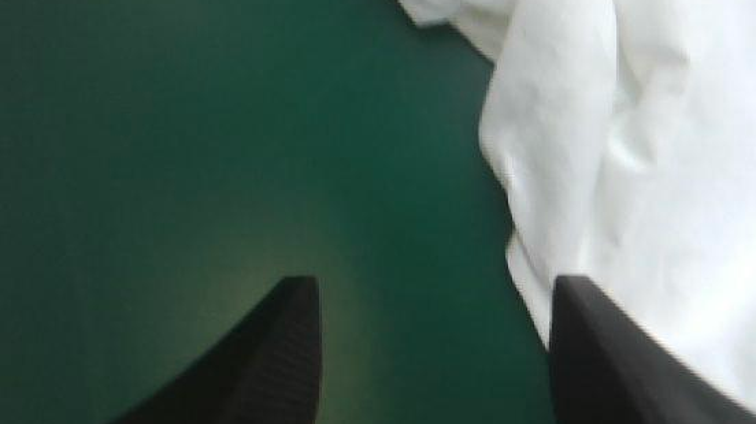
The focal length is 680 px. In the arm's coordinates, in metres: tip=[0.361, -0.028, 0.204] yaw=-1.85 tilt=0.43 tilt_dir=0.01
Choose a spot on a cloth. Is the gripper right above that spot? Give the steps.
Cloth: pixel (671, 4)
Spot straight below the gripper: (482, 249)
Gap right in the image ≈ 0.061 m
Gap up in the image ≈ 0.077 m
Image right, in the arm's axes = (cos(yaw), sin(yaw)) = (cos(-1.85), sin(-1.85)) = (-0.276, -0.961)
Image up, in the arm's axes = (-sin(yaw), cos(yaw)) = (0.961, -0.276)
Move = gap right × image right + gap up × image up = 0.061 × (-0.276, -0.961) + 0.077 × (0.961, -0.276) = (0.057, -0.080) m
New position = tip + move = (0.361, -0.028) + (0.057, -0.080) = (0.418, -0.108) m
Distance to move = √(0.057² + (-0.080)²) = 0.098 m
Lined up (within 0.02 m)? 0.098 ≥ 0.02, so no
